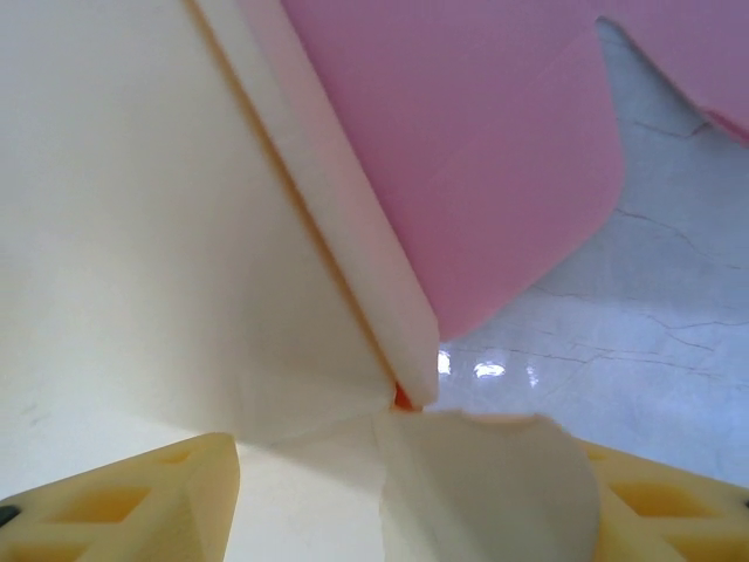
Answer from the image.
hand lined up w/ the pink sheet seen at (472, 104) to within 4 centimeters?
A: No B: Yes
A: No
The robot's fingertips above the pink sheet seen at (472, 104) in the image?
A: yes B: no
B: no
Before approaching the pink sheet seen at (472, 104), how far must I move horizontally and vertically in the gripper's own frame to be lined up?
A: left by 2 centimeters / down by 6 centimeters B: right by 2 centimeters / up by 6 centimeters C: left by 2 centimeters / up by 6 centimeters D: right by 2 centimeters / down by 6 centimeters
B: right by 2 centimeters / up by 6 centimeters
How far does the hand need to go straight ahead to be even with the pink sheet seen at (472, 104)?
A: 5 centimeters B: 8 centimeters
A: 5 centimeters
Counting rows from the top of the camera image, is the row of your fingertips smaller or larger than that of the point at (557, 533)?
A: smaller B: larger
A: smaller
